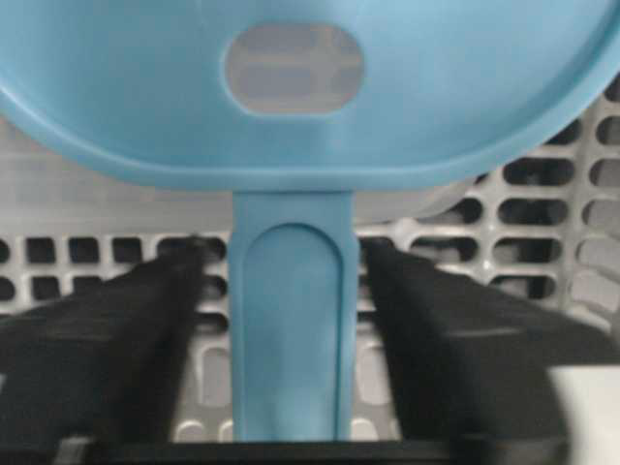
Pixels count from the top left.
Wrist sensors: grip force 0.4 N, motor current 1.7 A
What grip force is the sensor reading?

The grip force reading is 0.4 N.

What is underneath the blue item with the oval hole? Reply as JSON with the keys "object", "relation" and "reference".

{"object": "pale plastic surface full of holes", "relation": "under", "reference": "blue item with the oval hole"}

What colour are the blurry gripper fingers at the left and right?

The gripper fingers are black.

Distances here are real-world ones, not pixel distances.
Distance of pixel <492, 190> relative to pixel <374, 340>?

Estimated: 2.6 in.

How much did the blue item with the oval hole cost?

I can't tell its price from the photo.

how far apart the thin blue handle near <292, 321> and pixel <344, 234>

Around 0.8 in, point to point.

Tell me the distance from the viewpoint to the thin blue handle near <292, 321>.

Roughly 4.9 in.

